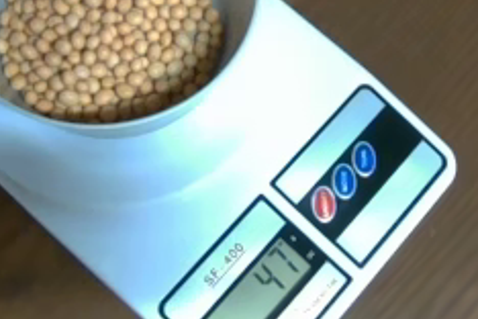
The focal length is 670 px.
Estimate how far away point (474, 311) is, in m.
0.308
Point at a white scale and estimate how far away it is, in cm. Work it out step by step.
Pixel: (237, 213)
Edges: (81, 262), (306, 22)
Apparent span = sqrt((306 - 81)^2 + (262 - 22)^2) = 329 px
Actual span ≈ 15.1 cm
Distance from the camera = focal length * actual span / apparent span = 670 * 15.1 / 329 = 30.8 cm
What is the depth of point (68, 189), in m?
0.276
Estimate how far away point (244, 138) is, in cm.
29.8
